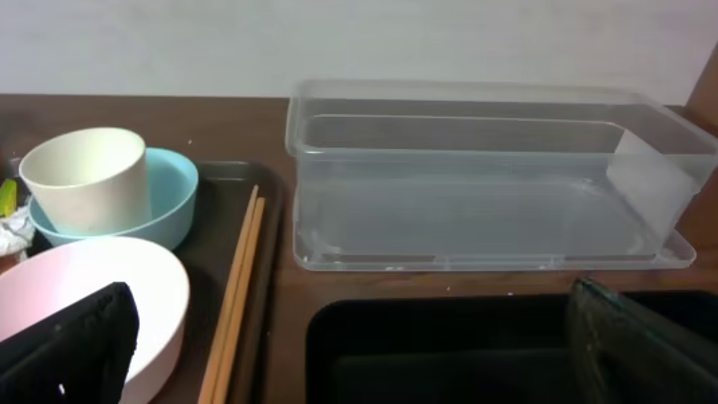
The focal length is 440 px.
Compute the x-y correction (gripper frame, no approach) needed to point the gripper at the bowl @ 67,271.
left by 0.17 meters, down by 0.10 meters
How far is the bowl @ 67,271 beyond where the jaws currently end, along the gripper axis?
~0.14 meters
